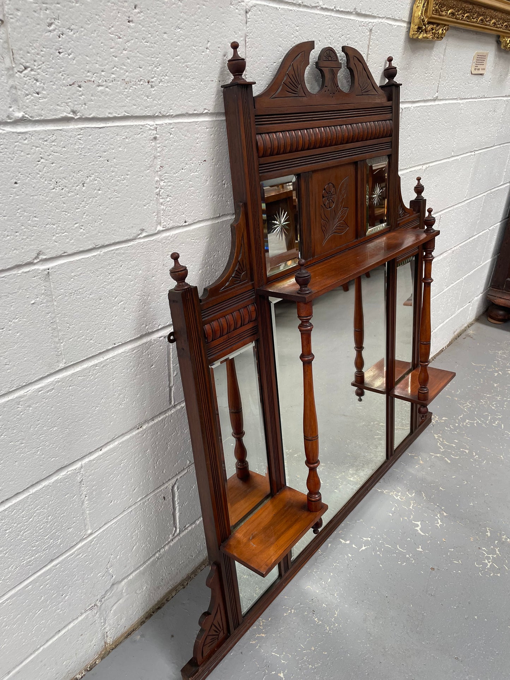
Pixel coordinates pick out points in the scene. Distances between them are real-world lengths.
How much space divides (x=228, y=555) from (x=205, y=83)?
37.7 inches

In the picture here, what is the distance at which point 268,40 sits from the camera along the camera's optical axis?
1.02 m

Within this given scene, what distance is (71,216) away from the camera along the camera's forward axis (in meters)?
0.80

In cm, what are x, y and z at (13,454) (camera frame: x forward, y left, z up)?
(84, 42, -20)

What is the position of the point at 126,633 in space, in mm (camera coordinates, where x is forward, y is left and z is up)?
(1148, 307, -706)

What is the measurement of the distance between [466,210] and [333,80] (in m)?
1.32

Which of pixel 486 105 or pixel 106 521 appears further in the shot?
pixel 486 105

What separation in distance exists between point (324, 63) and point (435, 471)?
1268mm

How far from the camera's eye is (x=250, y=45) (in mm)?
989

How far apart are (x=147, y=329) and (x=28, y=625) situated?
62 cm

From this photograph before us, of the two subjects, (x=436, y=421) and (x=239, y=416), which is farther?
(x=436, y=421)

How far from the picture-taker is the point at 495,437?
1756mm

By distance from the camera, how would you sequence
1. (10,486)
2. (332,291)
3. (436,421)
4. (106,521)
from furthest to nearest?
(436,421), (332,291), (106,521), (10,486)

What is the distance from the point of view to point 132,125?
33.3 inches

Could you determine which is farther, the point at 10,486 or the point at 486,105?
the point at 486,105

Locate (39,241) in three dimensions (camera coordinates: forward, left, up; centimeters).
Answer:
(77, 35, 16)

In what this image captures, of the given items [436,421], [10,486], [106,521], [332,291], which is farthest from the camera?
[436,421]

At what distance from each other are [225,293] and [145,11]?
0.50 m

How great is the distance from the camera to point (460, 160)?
1989 millimetres

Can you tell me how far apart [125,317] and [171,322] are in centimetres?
12

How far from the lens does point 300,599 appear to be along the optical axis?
3.94 feet

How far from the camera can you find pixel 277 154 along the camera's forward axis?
101 centimetres

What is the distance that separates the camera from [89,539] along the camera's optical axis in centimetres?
100
